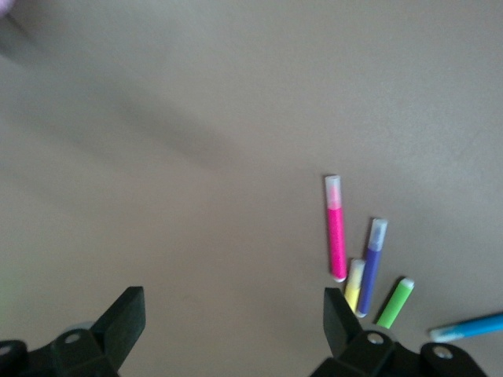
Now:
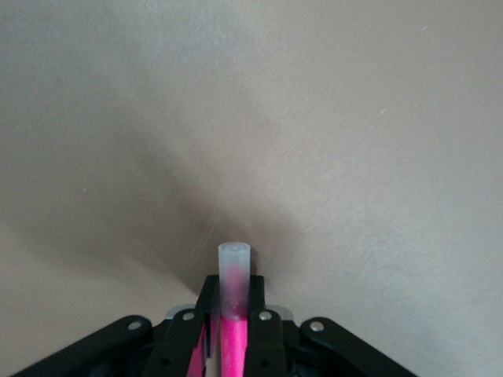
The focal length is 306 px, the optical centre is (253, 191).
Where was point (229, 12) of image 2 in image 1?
[300, 64]
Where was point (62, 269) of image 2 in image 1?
[257, 203]
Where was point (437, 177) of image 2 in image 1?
[422, 101]
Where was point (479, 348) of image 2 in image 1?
[471, 178]
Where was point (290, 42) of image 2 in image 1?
[332, 66]
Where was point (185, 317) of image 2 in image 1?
on the gripper
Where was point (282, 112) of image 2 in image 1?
[337, 99]
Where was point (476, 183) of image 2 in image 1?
[443, 97]
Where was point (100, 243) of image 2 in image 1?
[271, 186]
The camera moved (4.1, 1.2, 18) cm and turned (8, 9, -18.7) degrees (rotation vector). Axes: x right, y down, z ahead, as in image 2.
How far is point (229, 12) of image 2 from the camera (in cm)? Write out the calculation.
Same point in image 1: (300, 64)
Lens distortion: small
Corrected for the turn = (300, 64) rotated by (-8, -9, 18.7) degrees = (280, 126)
Shift in y = 126 - 12 = 114 px
Pixels from centre = 126 - 191 = -65 px
Depth = (focal length × move down - pixels from centre × move ahead) / shift = (306 × 1.2 - (-65) × 18) / 114 = (367.2 - (-1170)) / 114 = 1537.2 / 114 = 13.5 cm
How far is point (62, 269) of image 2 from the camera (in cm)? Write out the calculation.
Same point in image 1: (257, 203)
Lens distortion: small
Corrected for the turn = (257, 203) rotated by (-8, -9, 18.7) degrees = (198, 239)
Shift in x = 198 - 62 = 136 px
Pixels from centre = 198 - 253 = -55 px
Depth = (focal length × move right - pixels from centre × move ahead) / shift = (306 × 4.1 - (-55) × 18) / 136 = (1254.6 - (-990)) / 136 = 2244.6 / 136 = 16.5 cm
